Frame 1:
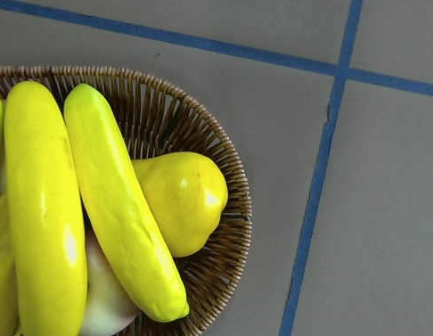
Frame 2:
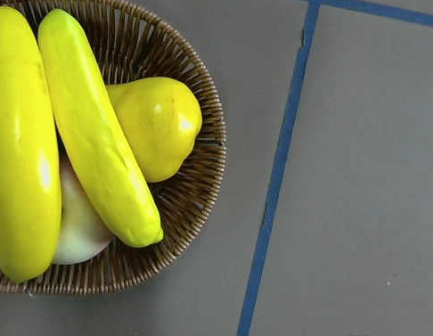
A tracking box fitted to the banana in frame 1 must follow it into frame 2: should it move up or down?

up

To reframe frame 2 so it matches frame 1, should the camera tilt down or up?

up

